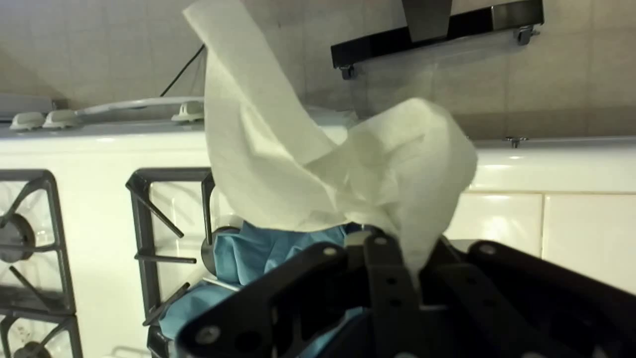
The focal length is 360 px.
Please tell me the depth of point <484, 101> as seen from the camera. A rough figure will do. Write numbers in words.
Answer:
Forty-nine inches.
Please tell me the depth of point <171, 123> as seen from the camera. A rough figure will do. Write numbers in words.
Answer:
Twenty-one inches.
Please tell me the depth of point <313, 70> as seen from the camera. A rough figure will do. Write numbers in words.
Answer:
Fifty-five inches.
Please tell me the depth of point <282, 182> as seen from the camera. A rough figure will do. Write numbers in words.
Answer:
Six inches.
